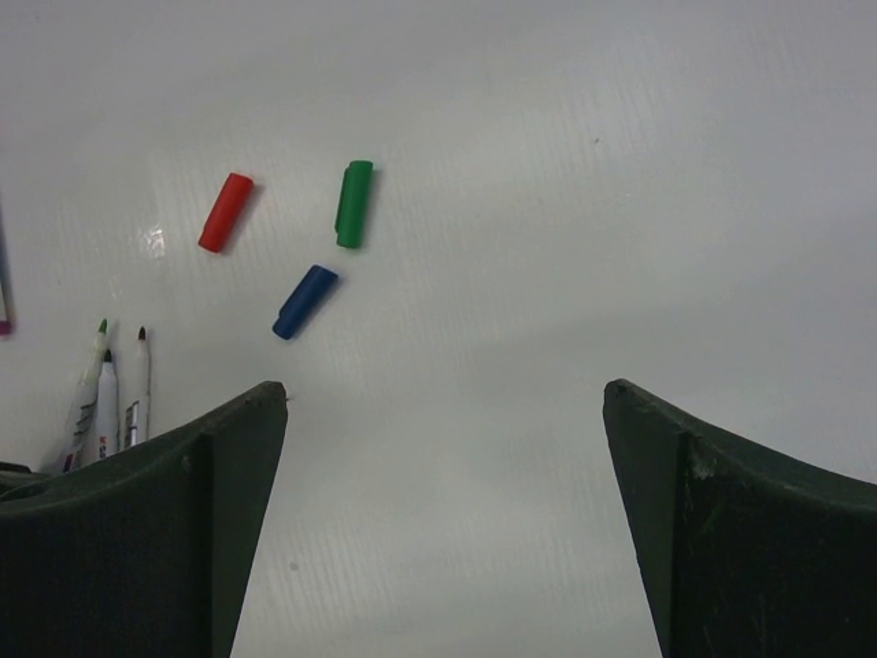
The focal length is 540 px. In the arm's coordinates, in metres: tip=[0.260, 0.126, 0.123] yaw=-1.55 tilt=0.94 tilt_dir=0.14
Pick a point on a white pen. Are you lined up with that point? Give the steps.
White pen: at (139, 411)
Spot straight below the gripper: (486, 377)
Offset right in the image ≈ -0.183 m
Offset up in the image ≈ -0.018 m
Image right, in the arm's axes = (cos(yaw), sin(yaw)) = (cos(-1.55), sin(-1.55)) = (0.021, -1.000)
Image up, in the arm's axes = (-sin(yaw), cos(yaw)) = (1.000, 0.021)
Move = offset right * image right + offset up * image up = -0.183 * (0.021, -1.000) + (-0.018) * (1.000, 0.021) = (-0.022, 0.183) m
New position = tip + move = (0.260, 0.126) + (-0.022, 0.183) = (0.238, 0.309) m
Length of the move = sqrt((-0.022)^2 + 0.183^2) = 0.184 m
Lined up (within 0.02 m)? 0.184 >= 0.02, so no
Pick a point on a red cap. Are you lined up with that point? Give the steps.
Red cap: at (233, 198)
Spot straight below the gripper: (486, 377)
Offset right in the image ≈ -0.124 m
Offset up in the image ≈ 0.091 m
Image right, in the arm's axes = (cos(yaw), sin(yaw)) = (cos(-1.55), sin(-1.55)) = (0.021, -1.000)
Image up, in the arm's axes = (-sin(yaw), cos(yaw)) = (1.000, 0.021)
Move = offset right * image right + offset up * image up = -0.124 * (0.021, -1.000) + 0.091 * (1.000, 0.021) = (0.088, 0.126) m
New position = tip + move = (0.260, 0.126) + (0.088, 0.126) = (0.348, 0.252) m
Length of the move = sqrt(0.088^2 + 0.126^2) = 0.154 m
Lined up (within 0.02 m)? 0.154 >= 0.02, so no
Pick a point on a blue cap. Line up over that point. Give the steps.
Blue cap: at (321, 280)
Spot straight below the gripper: (486, 377)
Offset right in the image ≈ -0.079 m
Offset up in the image ≈ 0.048 m
Image right, in the arm's axes = (cos(yaw), sin(yaw)) = (cos(-1.55), sin(-1.55)) = (0.021, -1.000)
Image up, in the arm's axes = (-sin(yaw), cos(yaw)) = (1.000, 0.021)
Move = offset right * image right + offset up * image up = -0.079 * (0.021, -1.000) + 0.048 * (1.000, 0.021) = (0.046, 0.080) m
New position = tip + move = (0.260, 0.126) + (0.046, 0.080) = (0.306, 0.206) m
Length of the move = sqrt(0.046^2 + 0.080^2) = 0.092 m
Lined up before the move (within 0.02 m)? 0.092 >= 0.02, so no
